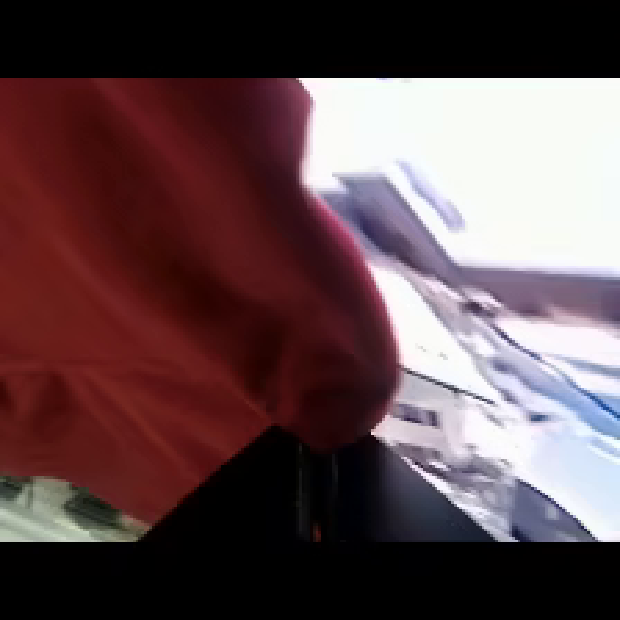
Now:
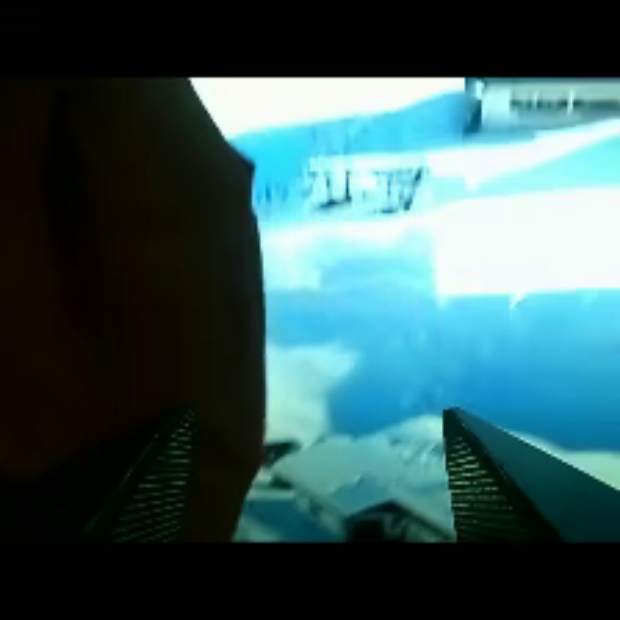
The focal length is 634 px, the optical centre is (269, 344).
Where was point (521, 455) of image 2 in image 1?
on the gripper
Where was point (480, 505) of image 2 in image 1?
on the gripper
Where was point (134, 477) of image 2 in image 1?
on the gripper
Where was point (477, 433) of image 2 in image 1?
on the gripper
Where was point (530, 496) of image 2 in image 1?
on the gripper
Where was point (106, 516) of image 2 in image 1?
on the gripper
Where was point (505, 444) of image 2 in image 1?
on the gripper
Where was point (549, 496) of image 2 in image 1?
on the gripper
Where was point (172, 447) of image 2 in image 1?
on the gripper
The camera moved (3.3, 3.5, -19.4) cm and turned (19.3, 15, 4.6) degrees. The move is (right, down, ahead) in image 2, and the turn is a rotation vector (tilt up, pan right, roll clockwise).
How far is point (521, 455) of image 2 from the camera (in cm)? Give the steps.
In image 1: it moves with the camera, so can't triangulate
Depth ≈ 13.0 cm
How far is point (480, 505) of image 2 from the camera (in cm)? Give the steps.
In image 1: it moves with the camera, so can't triangulate
Depth ≈ 14.1 cm
